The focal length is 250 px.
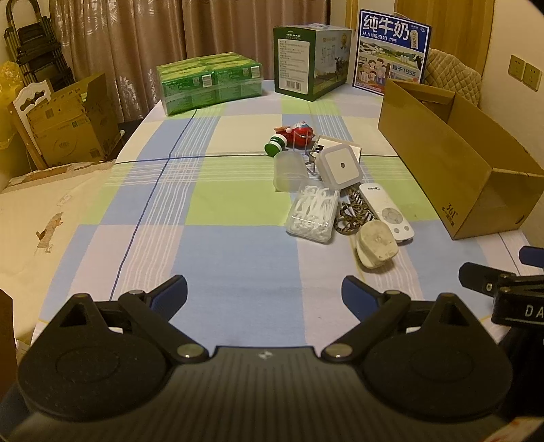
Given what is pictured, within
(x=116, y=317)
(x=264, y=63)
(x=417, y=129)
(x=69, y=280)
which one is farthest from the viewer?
(x=264, y=63)

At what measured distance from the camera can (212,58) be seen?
2.154 feet

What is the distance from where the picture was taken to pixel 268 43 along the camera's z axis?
1285 millimetres

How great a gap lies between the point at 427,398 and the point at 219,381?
0.158 ft

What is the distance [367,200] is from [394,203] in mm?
55

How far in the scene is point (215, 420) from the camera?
38 millimetres

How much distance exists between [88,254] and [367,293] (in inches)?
13.82

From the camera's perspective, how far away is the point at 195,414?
0.127 ft

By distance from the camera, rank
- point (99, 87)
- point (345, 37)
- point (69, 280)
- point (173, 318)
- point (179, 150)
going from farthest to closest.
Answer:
point (99, 87) → point (345, 37) → point (179, 150) → point (69, 280) → point (173, 318)

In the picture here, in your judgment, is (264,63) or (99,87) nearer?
(99,87)

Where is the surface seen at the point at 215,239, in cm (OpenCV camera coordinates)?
(-6.4, 2.8, 31.4)

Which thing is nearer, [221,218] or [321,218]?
[321,218]

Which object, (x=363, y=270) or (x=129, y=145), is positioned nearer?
(x=363, y=270)

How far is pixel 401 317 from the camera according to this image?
77mm

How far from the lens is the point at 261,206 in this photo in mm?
357

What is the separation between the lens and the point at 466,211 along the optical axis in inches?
10.46

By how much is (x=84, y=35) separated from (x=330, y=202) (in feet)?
6.330

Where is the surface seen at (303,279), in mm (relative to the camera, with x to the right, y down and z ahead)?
(42, 69, 273)

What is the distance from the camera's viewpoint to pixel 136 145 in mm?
492

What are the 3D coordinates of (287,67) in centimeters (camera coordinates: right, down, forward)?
(5.8, -39.9, 59.5)

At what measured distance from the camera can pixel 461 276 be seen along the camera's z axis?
0.471ft

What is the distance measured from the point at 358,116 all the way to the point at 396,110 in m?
0.147

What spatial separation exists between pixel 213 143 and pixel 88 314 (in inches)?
17.74
